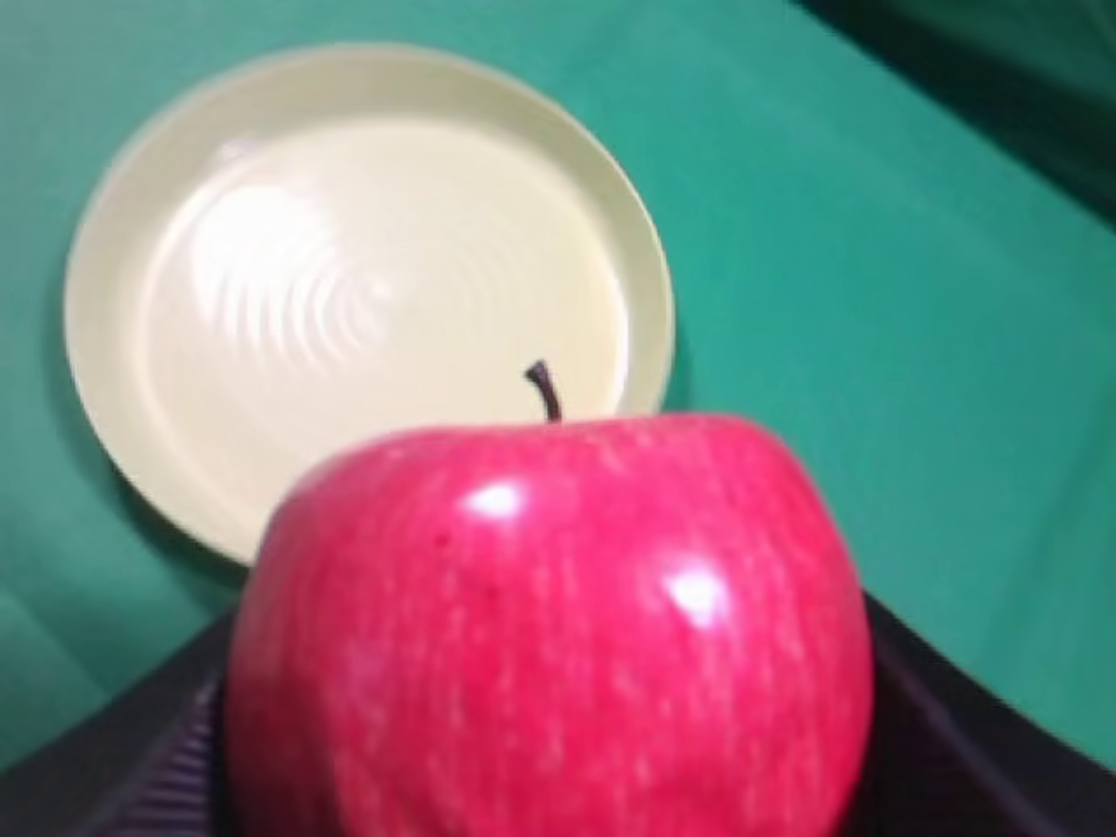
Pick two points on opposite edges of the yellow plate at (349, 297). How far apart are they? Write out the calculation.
True size: about 18.2 cm
Opposite edges: (76, 379), (621, 174)
Size in the image = sqrt((621 - 76)^2 + (379 - 174)^2) = 582 px
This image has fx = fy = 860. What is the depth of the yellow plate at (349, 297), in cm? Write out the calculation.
Depth = focal length * true size / size in the image = 860 * 18.2 / 582 = 26.9 cm
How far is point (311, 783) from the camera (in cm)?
7.2
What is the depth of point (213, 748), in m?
0.09
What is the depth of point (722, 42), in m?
0.36
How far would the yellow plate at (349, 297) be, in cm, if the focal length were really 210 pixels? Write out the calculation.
Depth = focal length * true size / size in the image = 210 * 18.2 / 582 = 6.6 cm
